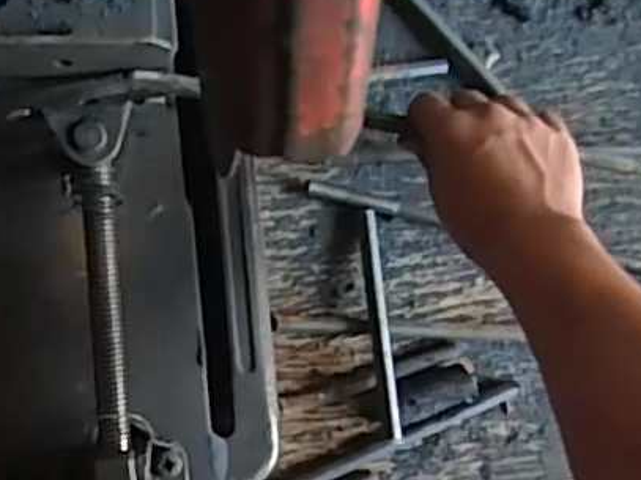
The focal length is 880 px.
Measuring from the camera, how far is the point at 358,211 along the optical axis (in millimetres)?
586

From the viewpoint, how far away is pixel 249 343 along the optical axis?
1.658 ft

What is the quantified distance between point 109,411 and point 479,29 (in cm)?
36.6

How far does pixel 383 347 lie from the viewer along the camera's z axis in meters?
0.57

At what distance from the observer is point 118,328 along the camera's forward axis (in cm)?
46.4

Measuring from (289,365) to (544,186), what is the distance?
0.21 meters

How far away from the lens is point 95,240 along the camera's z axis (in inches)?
18.28

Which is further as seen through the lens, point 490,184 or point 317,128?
point 490,184

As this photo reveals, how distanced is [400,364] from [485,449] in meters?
0.09

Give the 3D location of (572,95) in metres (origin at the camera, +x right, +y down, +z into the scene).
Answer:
(0.177, -0.101, 0.629)

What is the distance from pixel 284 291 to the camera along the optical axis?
0.58 m

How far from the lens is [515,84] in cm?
62.3

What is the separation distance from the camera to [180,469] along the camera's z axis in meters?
0.48

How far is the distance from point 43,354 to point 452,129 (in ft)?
0.85

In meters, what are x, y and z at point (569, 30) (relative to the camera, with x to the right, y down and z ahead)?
(0.176, -0.147, 0.634)

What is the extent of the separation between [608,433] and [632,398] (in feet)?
0.05

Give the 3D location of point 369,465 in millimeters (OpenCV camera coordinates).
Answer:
(32, 149, 573)

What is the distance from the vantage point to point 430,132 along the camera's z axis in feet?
1.61

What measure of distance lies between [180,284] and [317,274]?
116 millimetres
